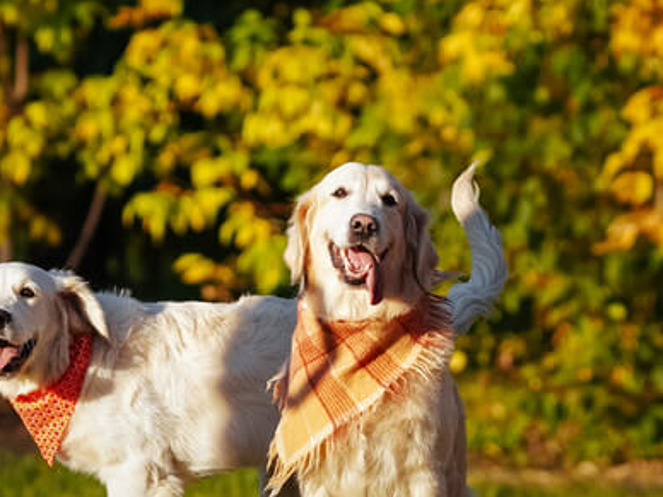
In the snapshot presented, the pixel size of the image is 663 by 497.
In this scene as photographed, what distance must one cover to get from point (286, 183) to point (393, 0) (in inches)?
49.2

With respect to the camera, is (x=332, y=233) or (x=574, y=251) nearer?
(x=332, y=233)

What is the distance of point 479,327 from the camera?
20505mm

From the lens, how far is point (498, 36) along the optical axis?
18.2 meters

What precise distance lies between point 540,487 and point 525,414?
6.64 feet

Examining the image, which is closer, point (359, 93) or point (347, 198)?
point (347, 198)

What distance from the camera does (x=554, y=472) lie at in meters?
20.5

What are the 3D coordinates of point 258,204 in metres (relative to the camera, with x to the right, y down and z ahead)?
(-0.41, -0.25, 20.41)

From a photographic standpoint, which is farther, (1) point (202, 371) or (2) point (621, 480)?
(2) point (621, 480)

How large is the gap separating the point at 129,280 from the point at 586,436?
1346 cm

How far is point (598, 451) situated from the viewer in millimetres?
20411

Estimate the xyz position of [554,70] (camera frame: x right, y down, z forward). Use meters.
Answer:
(1.17, -0.93, 18.93)

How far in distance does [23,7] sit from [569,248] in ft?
10.9

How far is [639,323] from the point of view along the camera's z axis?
65.6 feet

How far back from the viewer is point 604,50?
19.6 meters

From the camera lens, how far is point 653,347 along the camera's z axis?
65.0ft

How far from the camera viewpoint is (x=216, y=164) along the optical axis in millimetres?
19480

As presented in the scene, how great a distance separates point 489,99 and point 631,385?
1857mm

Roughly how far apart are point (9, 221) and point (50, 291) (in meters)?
10.9

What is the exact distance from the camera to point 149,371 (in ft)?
34.7

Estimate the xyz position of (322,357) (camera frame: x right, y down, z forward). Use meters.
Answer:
(-0.02, 0.28, 9.25)
